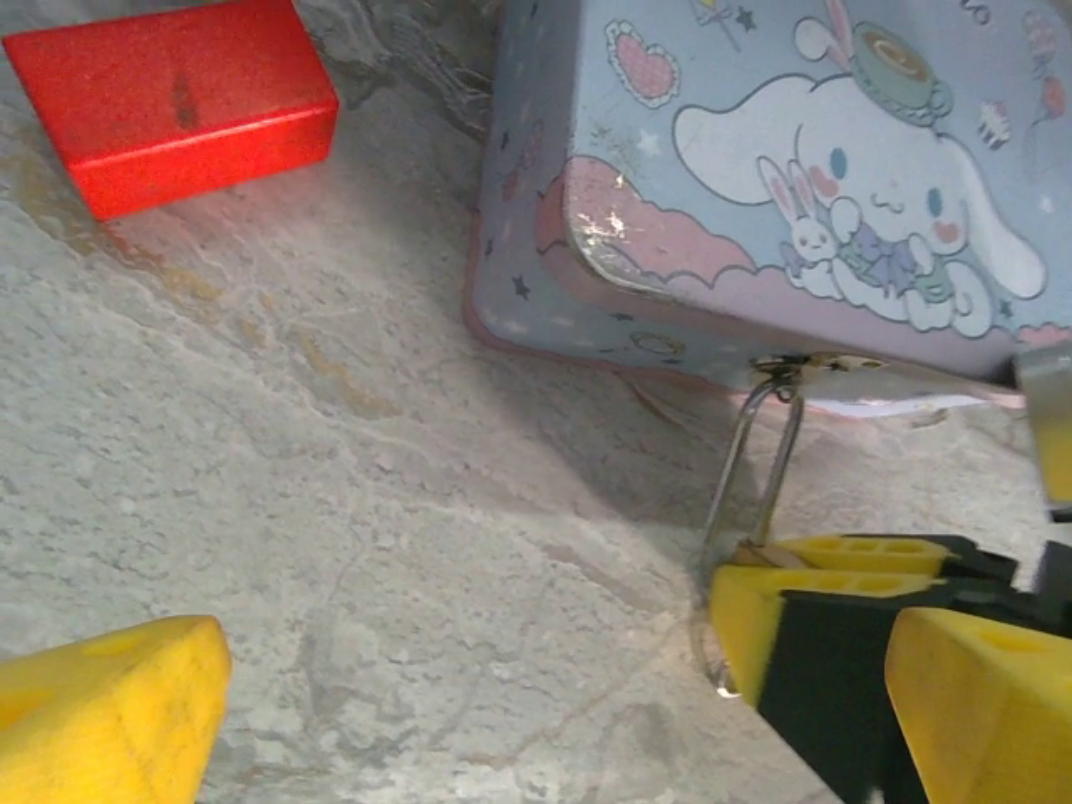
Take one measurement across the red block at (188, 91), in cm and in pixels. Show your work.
Physical size ~ 5.8 cm
Edge pixels: (48, 130), (316, 56)
Size in pixels = sqrt((316 - 48)**2 + (130 - 56)**2) = 278 px
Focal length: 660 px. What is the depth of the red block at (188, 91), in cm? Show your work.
Depth = focal length * physical size / size in pixels = 660 * 5.8 / 278 = 13.8 cm
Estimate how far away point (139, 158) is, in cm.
14.0
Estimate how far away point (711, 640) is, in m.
0.215
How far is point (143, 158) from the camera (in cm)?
14.0
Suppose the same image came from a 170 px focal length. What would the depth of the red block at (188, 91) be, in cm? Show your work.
Depth = focal length * physical size / size in pixels = 170 * 5.8 / 278 = 3.5 cm
